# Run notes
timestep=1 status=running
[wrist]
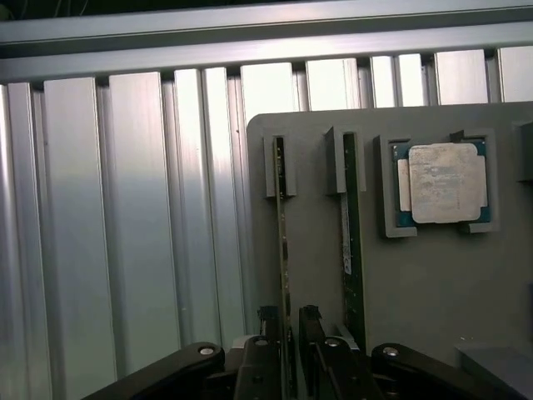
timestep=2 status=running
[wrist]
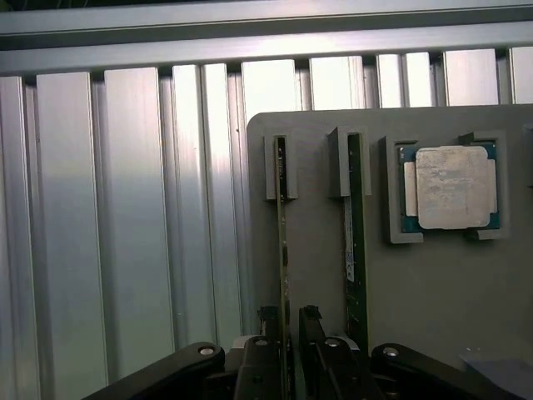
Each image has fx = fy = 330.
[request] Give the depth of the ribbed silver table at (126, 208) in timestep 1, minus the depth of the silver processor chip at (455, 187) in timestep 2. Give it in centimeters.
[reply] 2.6 cm
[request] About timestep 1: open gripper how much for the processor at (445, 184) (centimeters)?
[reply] 5.0 cm
